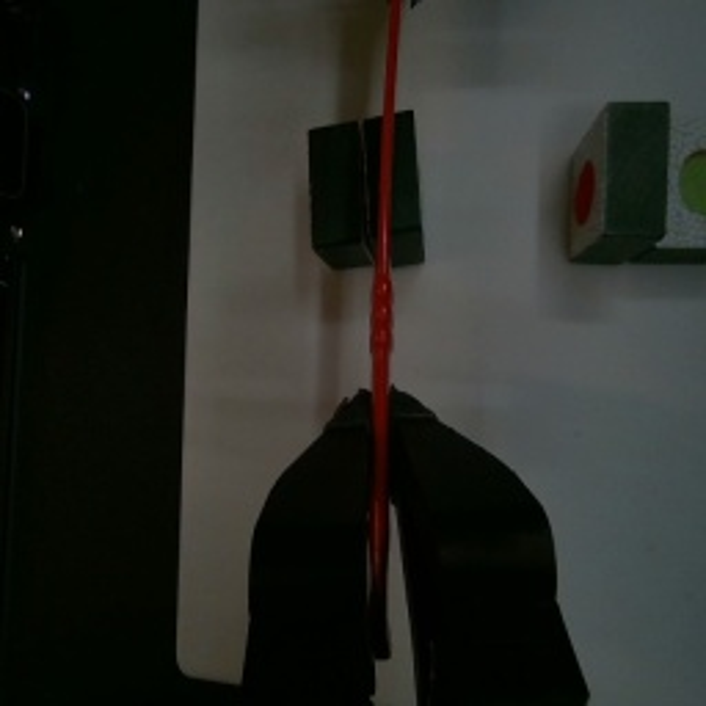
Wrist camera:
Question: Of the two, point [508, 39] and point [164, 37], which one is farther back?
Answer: Point [164, 37], by depth.

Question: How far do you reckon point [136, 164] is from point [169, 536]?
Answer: Roughly 143 millimetres in a straight line.

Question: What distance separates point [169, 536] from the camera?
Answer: Looks like 210 millimetres.

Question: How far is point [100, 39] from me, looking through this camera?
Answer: Roughly 229 millimetres.

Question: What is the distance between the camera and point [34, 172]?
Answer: I'd say 229 millimetres.

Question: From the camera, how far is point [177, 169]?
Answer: About 218 millimetres from the camera.

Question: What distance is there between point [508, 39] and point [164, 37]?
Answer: Best guess: 173 millimetres.

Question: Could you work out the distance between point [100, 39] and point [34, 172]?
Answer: Around 64 millimetres, point to point.

